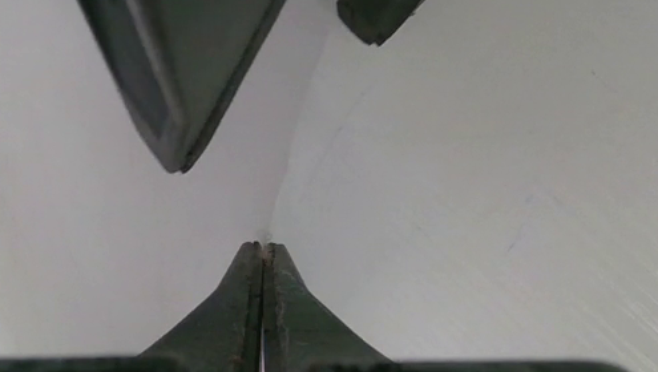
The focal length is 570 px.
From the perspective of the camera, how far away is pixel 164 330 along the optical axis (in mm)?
261

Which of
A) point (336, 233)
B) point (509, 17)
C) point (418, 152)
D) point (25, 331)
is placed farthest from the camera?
point (25, 331)

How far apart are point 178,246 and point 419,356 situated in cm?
10.5

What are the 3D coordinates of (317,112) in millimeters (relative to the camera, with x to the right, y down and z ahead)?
(-4, -23, 182)

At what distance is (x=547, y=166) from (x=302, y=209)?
80 mm

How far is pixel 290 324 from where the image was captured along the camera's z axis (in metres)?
0.09

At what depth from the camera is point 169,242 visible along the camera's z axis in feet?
0.78

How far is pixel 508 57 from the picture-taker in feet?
0.50

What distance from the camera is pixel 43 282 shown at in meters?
0.29

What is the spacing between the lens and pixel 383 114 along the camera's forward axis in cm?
17.3

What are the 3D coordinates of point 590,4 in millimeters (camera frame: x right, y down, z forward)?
(61, -42, 140)

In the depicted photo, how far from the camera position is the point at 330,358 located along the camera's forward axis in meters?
0.08

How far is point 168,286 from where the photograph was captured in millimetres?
247

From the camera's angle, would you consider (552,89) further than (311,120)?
No

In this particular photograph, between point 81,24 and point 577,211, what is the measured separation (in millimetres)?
184

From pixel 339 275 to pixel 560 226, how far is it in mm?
74

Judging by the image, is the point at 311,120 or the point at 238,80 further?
the point at 311,120

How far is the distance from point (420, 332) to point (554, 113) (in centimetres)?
8.6

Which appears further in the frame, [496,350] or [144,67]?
[496,350]

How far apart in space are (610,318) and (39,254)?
0.26 m

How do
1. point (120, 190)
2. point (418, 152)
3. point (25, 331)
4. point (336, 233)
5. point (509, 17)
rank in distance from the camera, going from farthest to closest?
point (25, 331) → point (120, 190) → point (336, 233) → point (418, 152) → point (509, 17)

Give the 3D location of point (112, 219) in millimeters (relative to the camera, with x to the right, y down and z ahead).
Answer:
(-98, 15, 248)

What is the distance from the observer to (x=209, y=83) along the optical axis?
84 mm
